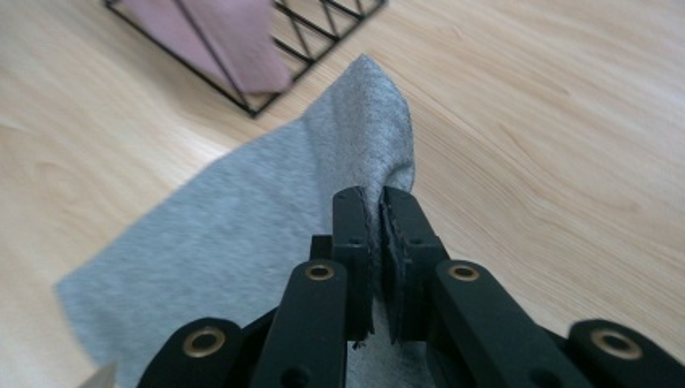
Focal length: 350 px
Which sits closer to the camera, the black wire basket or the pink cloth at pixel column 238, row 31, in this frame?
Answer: The pink cloth.
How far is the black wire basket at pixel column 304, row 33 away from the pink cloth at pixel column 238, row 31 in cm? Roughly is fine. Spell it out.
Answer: Nine centimetres.
